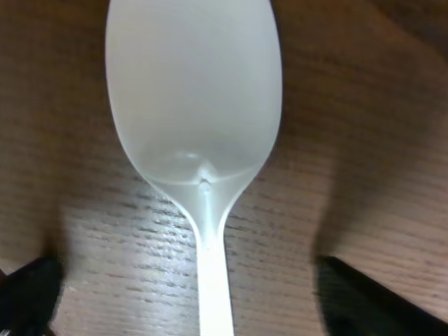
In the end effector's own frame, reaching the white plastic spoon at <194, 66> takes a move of 0.3 cm to the right, 6.0 cm up and 0.2 cm back.
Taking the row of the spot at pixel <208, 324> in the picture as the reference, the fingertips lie above it.
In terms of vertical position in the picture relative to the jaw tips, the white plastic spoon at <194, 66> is further up.
